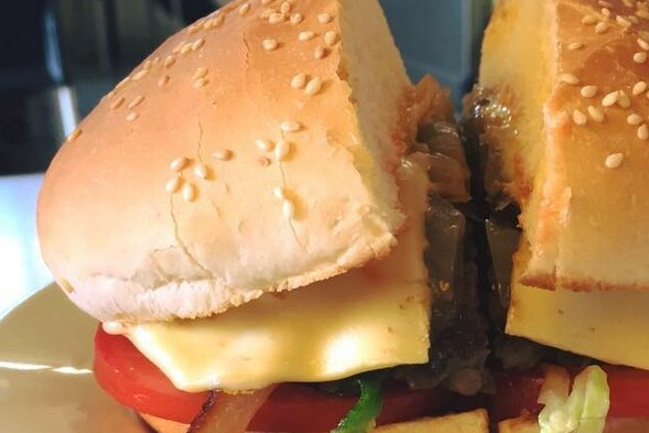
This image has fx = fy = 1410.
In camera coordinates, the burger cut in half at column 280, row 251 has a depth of 8.3 inches.
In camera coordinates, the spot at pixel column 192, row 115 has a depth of 8.8 inches.
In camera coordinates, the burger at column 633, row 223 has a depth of 8.4 inches.
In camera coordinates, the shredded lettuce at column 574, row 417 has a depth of 8.7 inches.
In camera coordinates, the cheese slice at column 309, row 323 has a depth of 8.7 inches.
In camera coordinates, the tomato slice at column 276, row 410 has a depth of 8.8 inches.
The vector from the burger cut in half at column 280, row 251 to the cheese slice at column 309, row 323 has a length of 0.6 inches.
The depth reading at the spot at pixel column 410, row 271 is 8.7 inches.
